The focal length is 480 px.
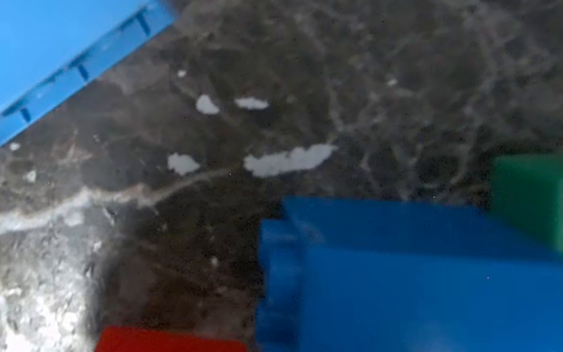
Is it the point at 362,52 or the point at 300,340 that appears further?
the point at 362,52

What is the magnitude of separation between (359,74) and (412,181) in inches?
0.92

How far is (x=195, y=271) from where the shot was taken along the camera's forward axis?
0.110 m

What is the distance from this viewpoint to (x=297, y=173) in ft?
0.355

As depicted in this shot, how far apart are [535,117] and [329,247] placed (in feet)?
0.185

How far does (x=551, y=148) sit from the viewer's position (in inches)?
4.48

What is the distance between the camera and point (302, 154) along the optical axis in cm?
10.7

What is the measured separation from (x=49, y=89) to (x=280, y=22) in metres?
0.051

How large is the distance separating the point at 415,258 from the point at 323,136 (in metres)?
0.034

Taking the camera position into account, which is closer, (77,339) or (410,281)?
(410,281)

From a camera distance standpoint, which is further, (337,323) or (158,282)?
(158,282)

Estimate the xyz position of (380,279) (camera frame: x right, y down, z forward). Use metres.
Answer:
(0.013, 0.014, 0.080)

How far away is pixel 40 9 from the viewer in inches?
2.56

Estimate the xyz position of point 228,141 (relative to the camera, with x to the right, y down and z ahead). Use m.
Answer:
(-0.012, -0.007, 0.105)

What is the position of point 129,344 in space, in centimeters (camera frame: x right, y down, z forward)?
(-3.2, 3.3, 9.7)

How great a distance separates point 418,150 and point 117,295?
7.1 cm

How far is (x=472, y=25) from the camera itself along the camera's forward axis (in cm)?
10.7

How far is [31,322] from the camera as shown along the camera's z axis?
0.107 m

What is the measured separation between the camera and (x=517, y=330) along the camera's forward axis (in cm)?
8.4

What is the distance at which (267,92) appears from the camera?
0.104 metres
